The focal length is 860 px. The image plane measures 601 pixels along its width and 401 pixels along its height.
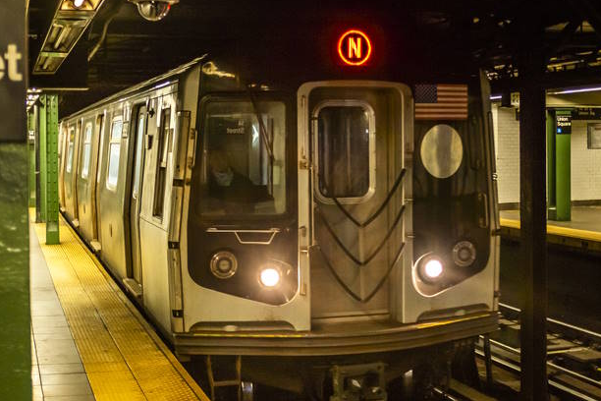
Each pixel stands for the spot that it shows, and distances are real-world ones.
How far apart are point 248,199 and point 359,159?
0.93 m

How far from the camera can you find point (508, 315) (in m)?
13.0

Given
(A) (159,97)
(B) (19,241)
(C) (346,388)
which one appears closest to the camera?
(B) (19,241)

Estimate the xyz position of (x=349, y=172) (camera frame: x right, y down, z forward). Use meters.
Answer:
(0.37, -0.21, 6.53)

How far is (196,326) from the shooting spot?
20.1 feet

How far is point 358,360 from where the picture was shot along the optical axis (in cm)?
618

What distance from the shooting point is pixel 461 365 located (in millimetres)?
8237

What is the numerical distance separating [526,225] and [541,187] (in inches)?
13.8

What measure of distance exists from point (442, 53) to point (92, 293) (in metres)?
5.16

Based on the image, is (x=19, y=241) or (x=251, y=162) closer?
(x=19, y=241)

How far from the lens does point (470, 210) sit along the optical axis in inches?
261

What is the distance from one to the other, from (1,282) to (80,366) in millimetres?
4499

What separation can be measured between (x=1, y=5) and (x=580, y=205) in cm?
2227

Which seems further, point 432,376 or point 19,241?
point 432,376

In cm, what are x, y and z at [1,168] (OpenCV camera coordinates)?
(-85, -9, 246)

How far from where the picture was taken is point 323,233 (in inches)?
255

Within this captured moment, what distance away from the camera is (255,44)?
20.3 feet

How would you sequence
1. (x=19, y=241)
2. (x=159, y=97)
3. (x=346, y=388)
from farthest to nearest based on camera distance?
1. (x=159, y=97)
2. (x=346, y=388)
3. (x=19, y=241)

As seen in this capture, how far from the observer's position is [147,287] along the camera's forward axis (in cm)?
773

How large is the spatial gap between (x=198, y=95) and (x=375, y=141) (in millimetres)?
1380

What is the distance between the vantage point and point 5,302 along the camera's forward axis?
2497 millimetres

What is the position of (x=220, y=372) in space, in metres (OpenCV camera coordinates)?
(-0.57, 1.23, 6.25)

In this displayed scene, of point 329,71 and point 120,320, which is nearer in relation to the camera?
point 329,71
